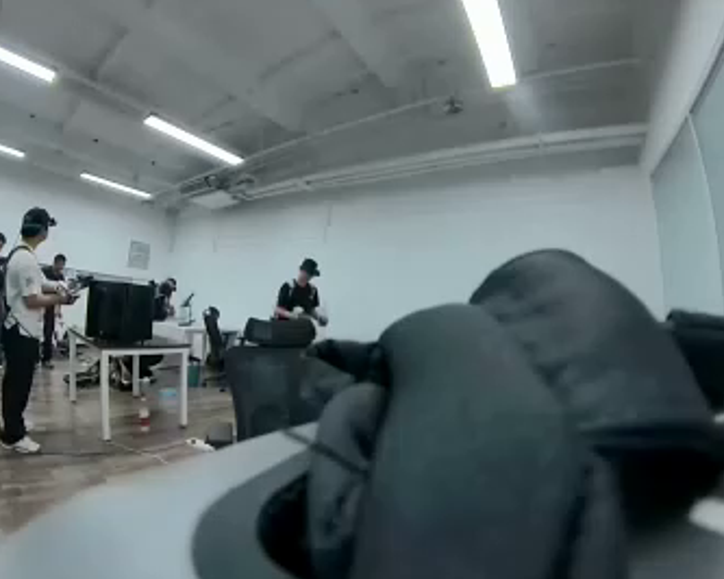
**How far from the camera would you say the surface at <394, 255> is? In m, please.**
4.04 m

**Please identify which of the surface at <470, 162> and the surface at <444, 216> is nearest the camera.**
the surface at <470, 162>

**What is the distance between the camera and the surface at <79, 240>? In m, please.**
5.03 m

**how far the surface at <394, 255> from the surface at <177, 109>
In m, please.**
3.65 m

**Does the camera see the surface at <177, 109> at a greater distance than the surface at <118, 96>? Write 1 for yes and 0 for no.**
1

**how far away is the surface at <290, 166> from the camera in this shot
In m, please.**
4.95 m

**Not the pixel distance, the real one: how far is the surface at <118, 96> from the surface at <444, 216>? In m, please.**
4.38 m

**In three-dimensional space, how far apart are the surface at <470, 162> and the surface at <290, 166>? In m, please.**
2.96 m

